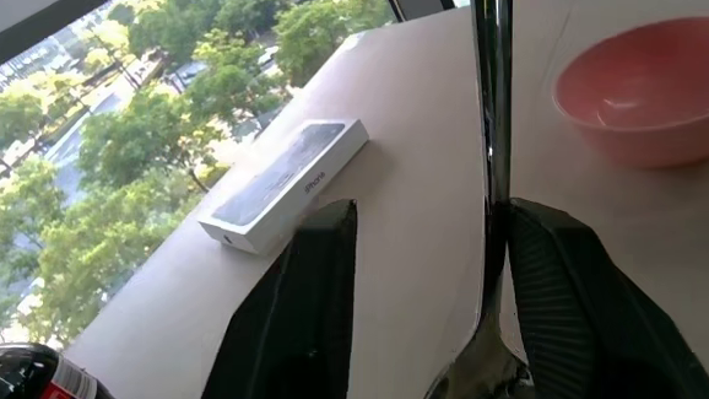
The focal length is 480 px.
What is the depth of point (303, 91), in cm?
72.5
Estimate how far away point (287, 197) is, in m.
0.444
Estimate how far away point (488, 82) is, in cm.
9.5
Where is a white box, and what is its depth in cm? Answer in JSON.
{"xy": [261, 213], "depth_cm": 43.2}
